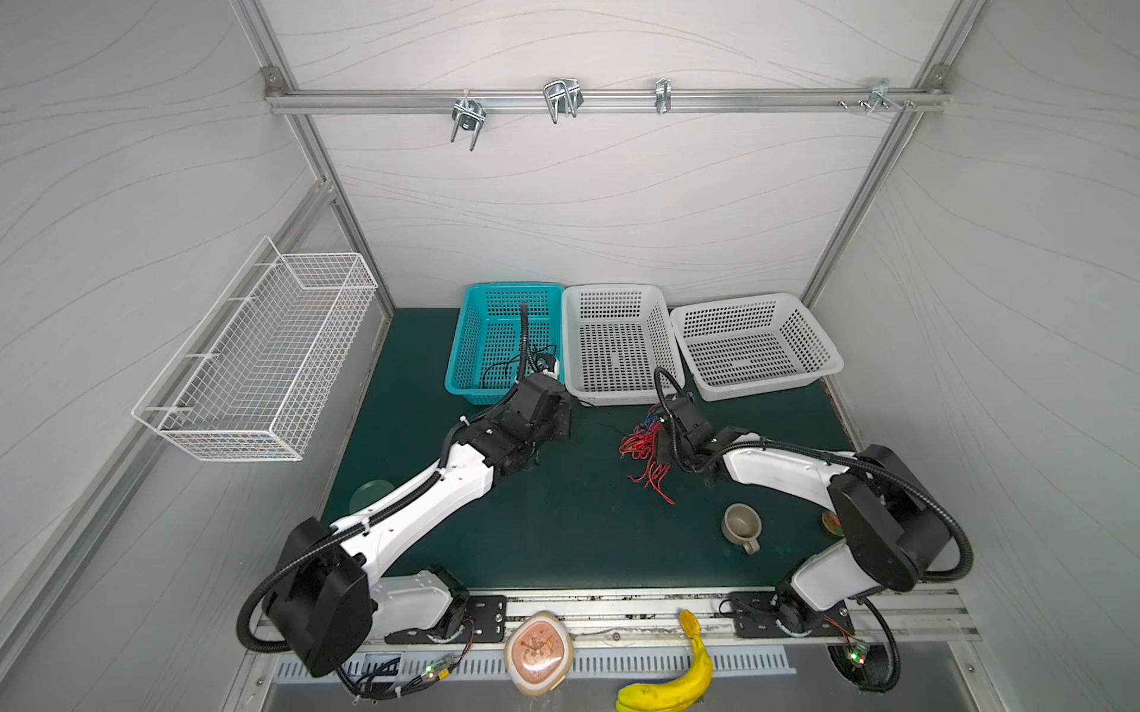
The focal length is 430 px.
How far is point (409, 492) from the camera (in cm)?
48.6
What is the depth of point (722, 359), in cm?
104.5
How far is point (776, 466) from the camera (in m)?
0.574
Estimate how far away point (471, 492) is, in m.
0.530
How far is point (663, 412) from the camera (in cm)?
73.2
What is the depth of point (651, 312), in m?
1.168
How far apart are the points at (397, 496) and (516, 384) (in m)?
0.214
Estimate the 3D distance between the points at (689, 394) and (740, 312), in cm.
33.1
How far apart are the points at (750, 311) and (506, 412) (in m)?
0.702
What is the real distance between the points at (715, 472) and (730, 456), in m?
0.053
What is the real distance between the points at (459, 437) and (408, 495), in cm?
11.2
